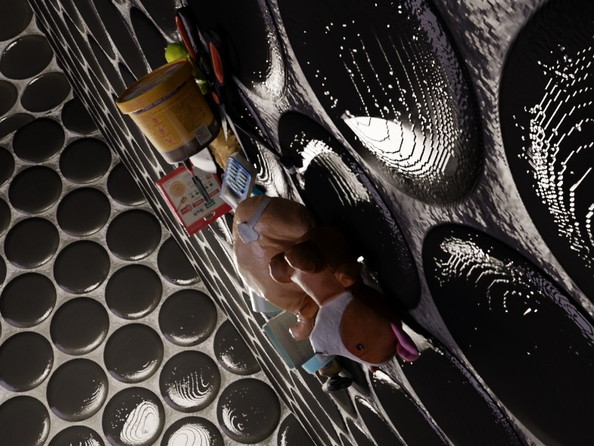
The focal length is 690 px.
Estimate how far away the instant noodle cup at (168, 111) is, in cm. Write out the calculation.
Opposite edges: (147, 74), (196, 154)
Actual span across the line of sight ≈ 13.4 cm
Span in pixels = √((196 − 147)² + (154 − 74)²) = 94 px
Depth = focal length × actual span / span in pixels = 690 × 13.4 / 94 = 98.4 cm
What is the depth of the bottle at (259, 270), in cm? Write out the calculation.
Opposite edges: (308, 212), (307, 318)
Actual span across the line of sight ≈ 16.5 cm
Span in pixels = √((308 − 307)² + (318 − 212)²) = 106 px
Depth = focal length × actual span / span in pixels = 690 × 16.5 / 106 = 107.4 cm
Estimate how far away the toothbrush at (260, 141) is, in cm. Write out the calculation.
Opposite edges: (222, 107), (296, 170)
Actual span across the line of sight ≈ 13.4 cm
Span in pixels = √((296 − 222)² + (170 − 107)²) = 97 px
Depth = focal length × actual span / span in pixels = 690 × 13.4 / 97 = 95.3 cm
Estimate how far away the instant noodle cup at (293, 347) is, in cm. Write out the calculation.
Opposite edges: (270, 318), (318, 370)
Actual span across the line of sight ≈ 12.9 cm
Span in pixels = √((318 − 270)² + (370 − 318)²) = 71 px
Depth = focal length × actual span / span in pixels = 690 × 12.9 / 71 = 125.4 cm
